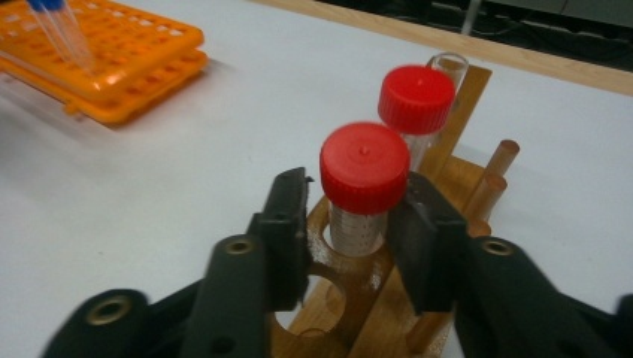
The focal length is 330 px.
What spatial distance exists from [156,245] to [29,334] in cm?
7.4

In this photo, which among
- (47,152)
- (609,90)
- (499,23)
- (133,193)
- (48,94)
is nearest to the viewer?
(133,193)

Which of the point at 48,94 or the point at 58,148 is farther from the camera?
the point at 48,94

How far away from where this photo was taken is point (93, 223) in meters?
0.222

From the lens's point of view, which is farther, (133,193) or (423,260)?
(133,193)

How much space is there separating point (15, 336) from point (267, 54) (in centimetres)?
32.2

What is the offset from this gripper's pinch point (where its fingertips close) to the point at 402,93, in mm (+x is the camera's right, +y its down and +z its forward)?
(15, -30, -22)

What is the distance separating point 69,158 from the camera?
0.265m

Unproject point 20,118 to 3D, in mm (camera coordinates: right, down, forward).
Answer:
(-277, -56, 302)

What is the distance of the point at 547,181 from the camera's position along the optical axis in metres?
0.238

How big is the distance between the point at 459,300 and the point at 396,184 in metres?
0.034

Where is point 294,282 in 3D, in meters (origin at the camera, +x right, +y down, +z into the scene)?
(-0.005, 0.025, 0.078)

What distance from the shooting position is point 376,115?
0.967ft

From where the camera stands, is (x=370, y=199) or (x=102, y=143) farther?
(x=102, y=143)

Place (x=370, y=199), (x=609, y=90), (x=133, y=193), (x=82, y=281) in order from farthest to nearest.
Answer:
(x=609, y=90), (x=133, y=193), (x=82, y=281), (x=370, y=199)

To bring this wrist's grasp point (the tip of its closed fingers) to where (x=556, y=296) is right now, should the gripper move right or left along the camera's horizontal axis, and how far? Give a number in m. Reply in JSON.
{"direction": "right", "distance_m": 0.032}

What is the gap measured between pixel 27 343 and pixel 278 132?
20.7cm

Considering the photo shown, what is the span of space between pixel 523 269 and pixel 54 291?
23.8 centimetres

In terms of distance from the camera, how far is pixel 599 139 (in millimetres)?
267

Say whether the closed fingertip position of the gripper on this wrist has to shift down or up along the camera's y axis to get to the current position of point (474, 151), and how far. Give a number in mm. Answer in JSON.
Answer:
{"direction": "up", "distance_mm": 28}

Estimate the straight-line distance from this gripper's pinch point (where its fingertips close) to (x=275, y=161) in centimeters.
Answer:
15.3

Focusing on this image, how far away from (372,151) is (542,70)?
0.422 m

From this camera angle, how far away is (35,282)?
0.194m

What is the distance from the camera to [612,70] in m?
0.373

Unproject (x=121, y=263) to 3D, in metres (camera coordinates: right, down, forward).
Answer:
(-0.121, 0.053, 0.201)

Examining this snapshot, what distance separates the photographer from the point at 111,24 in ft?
1.073

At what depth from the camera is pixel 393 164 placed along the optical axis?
0.198 feet
